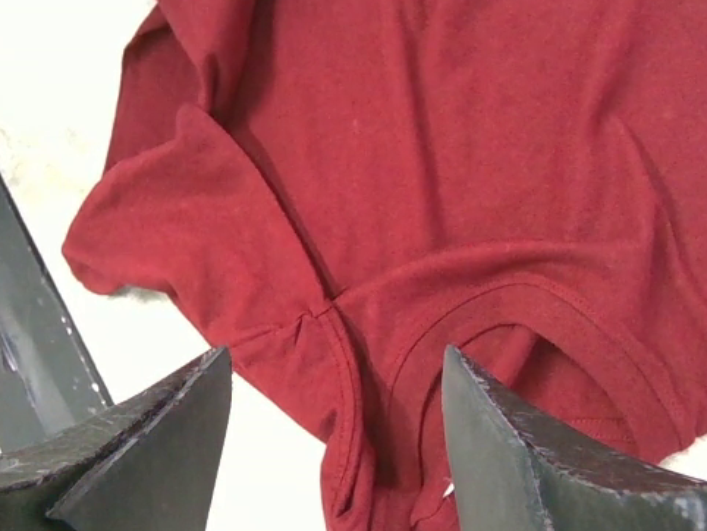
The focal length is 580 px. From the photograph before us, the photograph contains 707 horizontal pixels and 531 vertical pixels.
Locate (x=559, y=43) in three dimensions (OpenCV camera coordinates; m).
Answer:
(0.102, -0.110, 0.289)

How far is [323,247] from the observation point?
34.2cm

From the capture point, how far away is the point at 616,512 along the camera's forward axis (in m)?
0.048

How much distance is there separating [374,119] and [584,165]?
0.385 ft

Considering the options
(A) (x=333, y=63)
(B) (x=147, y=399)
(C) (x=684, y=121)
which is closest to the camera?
(B) (x=147, y=399)

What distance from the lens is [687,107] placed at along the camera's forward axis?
26.3 cm

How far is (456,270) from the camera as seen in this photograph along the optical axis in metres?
0.297

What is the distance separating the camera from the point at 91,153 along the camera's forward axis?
0.447 meters

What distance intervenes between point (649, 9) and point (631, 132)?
58 millimetres

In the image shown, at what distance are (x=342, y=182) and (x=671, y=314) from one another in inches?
7.24

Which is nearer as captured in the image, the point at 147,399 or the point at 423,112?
the point at 147,399

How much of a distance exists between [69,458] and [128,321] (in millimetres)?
355

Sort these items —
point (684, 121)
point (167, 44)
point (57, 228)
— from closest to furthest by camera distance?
point (684, 121), point (167, 44), point (57, 228)

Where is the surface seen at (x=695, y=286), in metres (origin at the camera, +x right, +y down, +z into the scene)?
(0.152, 0.009, 0.254)

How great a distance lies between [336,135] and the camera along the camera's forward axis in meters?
0.343

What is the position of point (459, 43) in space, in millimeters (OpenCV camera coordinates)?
(57, -119, 315)

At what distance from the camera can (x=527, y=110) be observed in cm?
29.4

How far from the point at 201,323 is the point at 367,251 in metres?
0.125

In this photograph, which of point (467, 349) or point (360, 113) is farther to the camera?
point (360, 113)

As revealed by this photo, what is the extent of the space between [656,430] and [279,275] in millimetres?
217

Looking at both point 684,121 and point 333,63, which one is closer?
point 684,121

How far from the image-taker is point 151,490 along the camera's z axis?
0.091 metres

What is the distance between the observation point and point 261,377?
34.7 cm
